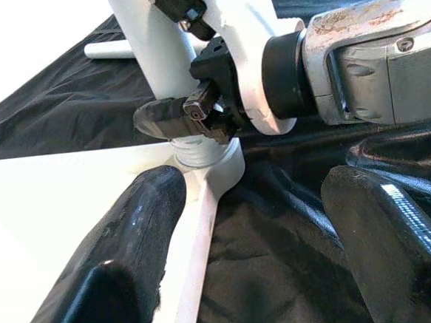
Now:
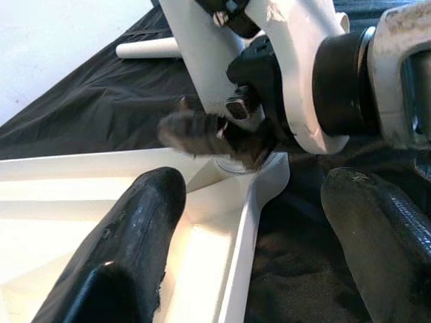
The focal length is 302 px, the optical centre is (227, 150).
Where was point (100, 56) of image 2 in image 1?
[69, 55]
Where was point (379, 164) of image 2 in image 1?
[323, 157]
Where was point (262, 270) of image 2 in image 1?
[216, 255]
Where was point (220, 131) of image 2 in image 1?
moved
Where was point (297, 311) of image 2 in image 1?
[244, 290]
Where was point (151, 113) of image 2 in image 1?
[117, 113]
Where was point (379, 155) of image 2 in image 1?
[323, 149]
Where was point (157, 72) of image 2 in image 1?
[125, 73]
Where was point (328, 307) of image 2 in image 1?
[271, 285]
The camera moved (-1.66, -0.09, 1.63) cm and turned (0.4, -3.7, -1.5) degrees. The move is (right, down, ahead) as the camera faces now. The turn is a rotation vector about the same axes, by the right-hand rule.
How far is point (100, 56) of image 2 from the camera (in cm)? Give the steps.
Match in image 1: (69, 55)
Lens distortion: small
Corrected for the turn = (69, 55) rotated by (-0.4, 3.7, 1.5) degrees = (96, 56)
Parallax in x = 96 - 100 = -4 px, too small to triangulate
Depth by eye ≈ 54.1 cm
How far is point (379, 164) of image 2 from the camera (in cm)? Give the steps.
Match in image 1: (323, 157)
Lens distortion: small
Corrected for the turn = (323, 157) rotated by (-0.4, 3.7, 1.5) degrees = (345, 162)
Parallax in x = 345 - 379 = -34 px
Pixels from centre = 345 - 227 = 118 px
Depth = (focal length × move right - pixels from centre × move ahead) / parallax = (302 × (-1.66) - 118 × 1.63) / (-34) = (-501.32 - 192.34) / (-34) = -693.66 / (-34) = 20.4 cm
